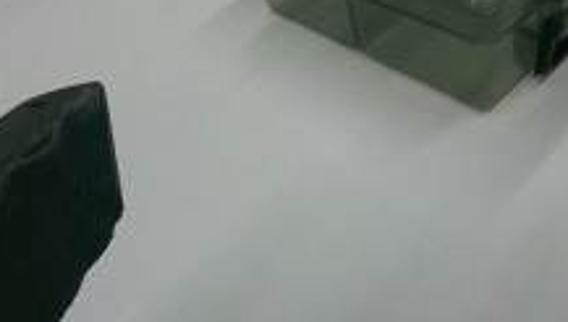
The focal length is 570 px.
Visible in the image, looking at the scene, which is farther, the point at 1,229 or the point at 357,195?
the point at 357,195

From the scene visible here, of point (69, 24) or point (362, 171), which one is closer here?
point (362, 171)

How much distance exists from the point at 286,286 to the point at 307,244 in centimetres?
1.5

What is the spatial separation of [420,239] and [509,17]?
7.3 centimetres

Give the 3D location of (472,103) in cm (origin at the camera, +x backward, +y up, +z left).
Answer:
(-19.7, 2.1, -6.7)

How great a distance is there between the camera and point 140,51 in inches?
10.91

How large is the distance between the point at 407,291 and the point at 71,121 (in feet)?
0.348

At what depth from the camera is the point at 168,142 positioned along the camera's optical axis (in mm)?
226

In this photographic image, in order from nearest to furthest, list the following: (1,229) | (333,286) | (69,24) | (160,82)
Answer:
1. (1,229)
2. (333,286)
3. (160,82)
4. (69,24)

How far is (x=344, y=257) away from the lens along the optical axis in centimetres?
17.1

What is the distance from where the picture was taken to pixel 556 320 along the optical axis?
14.1cm

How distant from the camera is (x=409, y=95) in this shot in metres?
0.211

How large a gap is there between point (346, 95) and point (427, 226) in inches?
2.74

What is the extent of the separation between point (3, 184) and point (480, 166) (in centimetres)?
14.6

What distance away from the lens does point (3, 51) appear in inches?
12.13

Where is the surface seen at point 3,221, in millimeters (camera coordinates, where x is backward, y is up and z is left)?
(-72, -7, 33)

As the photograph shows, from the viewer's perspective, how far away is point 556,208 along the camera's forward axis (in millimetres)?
163

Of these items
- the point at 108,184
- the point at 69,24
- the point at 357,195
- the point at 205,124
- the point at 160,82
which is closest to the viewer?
the point at 108,184

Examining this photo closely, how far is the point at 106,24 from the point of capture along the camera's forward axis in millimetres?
302

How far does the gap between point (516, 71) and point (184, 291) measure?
0.434ft

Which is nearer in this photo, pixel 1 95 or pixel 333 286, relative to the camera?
pixel 333 286

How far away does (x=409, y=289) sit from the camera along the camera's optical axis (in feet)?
0.519

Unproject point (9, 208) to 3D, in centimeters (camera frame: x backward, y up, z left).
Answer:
(-7.3, -0.6, 3.3)
